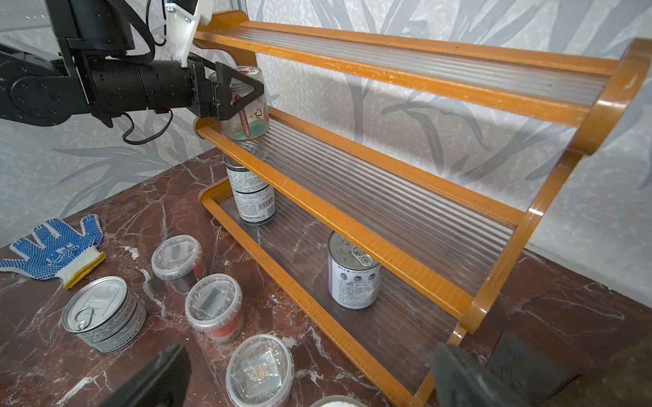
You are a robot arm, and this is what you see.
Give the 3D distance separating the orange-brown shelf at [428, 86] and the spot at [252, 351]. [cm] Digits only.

29.1

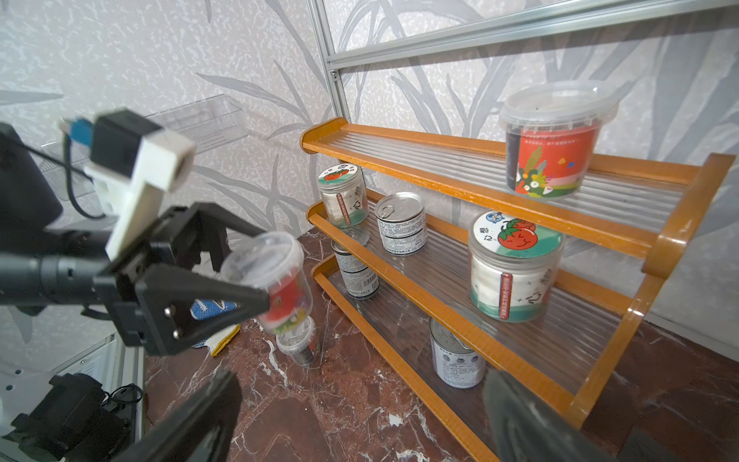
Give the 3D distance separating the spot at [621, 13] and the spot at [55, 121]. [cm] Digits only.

90.3

